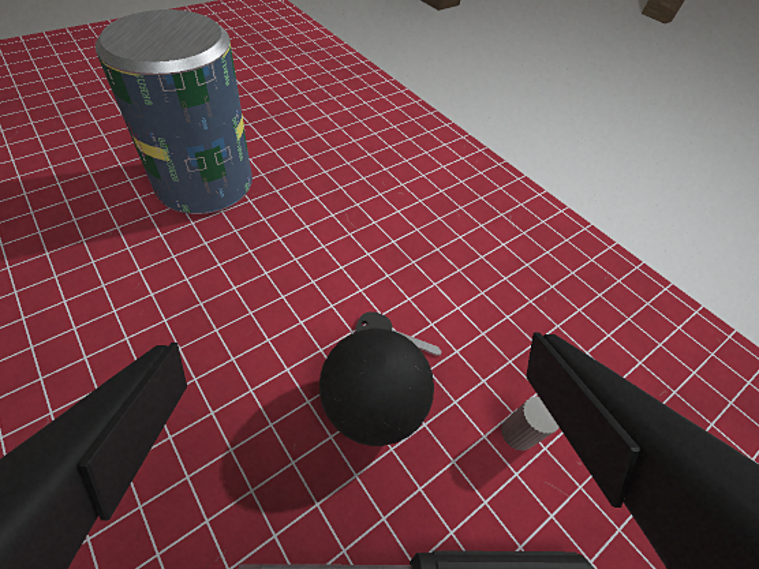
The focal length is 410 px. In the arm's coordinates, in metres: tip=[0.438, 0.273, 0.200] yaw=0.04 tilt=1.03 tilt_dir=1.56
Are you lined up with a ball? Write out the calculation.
Ball: at (376, 386)
Where the gripper would land, going straight down: (337, 472)
Offset right in the image ~ 0.015 m
Offset up in the image ~ 0.022 m
Image right, in the arm's axes = (cos(yaw), sin(yaw)) = (cos(0.04), sin(0.04)) = (0.999, 0.040)
Image up, in the arm's axes = (-sin(yaw), cos(yaw)) = (-0.040, 0.999)
Move = offset right * image right + offset up * image up = 0.015 * (0.999, 0.040) + 0.022 * (-0.040, 0.999) = (0.014, 0.023) m
New position = tip + move = (0.438, 0.273) + (0.014, 0.023) = (0.452, 0.296) m
Length of the move = sqrt(0.014**2 + 0.023**2) = 0.027 m
Lined up (within 0.02 m)? 0.027 >= 0.02, so no
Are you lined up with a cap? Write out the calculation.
Cap: at (528, 425)
Where the gripper would land, going straight down: (337, 472)
Offset right in the image ~ 0.091 m
Offset up in the image ~ 0.013 m
Image right, in the arm's axes = (cos(yaw), sin(yaw)) = (cos(0.04), sin(0.04)) = (0.999, 0.040)
Image up, in the arm's axes = (-sin(yaw), cos(yaw)) = (-0.040, 0.999)
Move = offset right * image right + offset up * image up = 0.091 * (0.999, 0.040) + 0.013 * (-0.040, 0.999) = (0.090, 0.017) m
New position = tip + move = (0.438, 0.273) + (0.090, 0.017) = (0.528, 0.290) m
Length of the move = sqrt(0.090**2 + 0.017**2) = 0.092 m
Lined up (within 0.02 m)? 0.092 >= 0.02, so no
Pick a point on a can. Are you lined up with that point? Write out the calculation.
Can: at (179, 105)
Where the gripper would land, going straight down: (337, 472)
Offset right in the image ~ -0.092 m
Offset up in the image ~ 0.177 m
Image right, in the arm's axes = (cos(yaw), sin(yaw)) = (cos(0.04), sin(0.04)) = (0.999, 0.040)
Image up, in the arm's axes = (-sin(yaw), cos(yaw)) = (-0.040, 0.999)
Move = offset right * image right + offset up * image up = -0.092 * (0.999, 0.040) + 0.177 * (-0.040, 0.999) = (-0.099, 0.173) m
New position = tip + move = (0.438, 0.273) + (-0.099, 0.173) = (0.339, 0.446) m
Length of the move = sqrt((-0.099)**2 + 0.173**2) = 0.199 m
Lined up (within 0.02 m)? 0.199 >= 0.02, so no
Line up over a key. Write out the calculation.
Key: at (385, 322)
Where the gripper would land, going straight down: (337, 472)
Offset right in the image ~ 0.030 m
Offset up in the image ~ 0.086 m
Image right, in the arm's axes = (cos(yaw), sin(yaw)) = (cos(0.04), sin(0.04)) = (0.999, 0.040)
Image up, in the arm's axes = (-sin(yaw), cos(yaw)) = (-0.040, 0.999)
Move = offset right * image right + offset up * image up = 0.030 * (0.999, 0.040) + 0.086 * (-0.040, 0.999) = (0.027, 0.087) m
New position = tip + move = (0.438, 0.273) + (0.027, 0.087) = (0.465, 0.360) m
Length of the move = sqrt(0.027**2 + 0.087**2) = 0.091 m
Lined up before the move (within 0.02 m)? 0.091 >= 0.02, so no
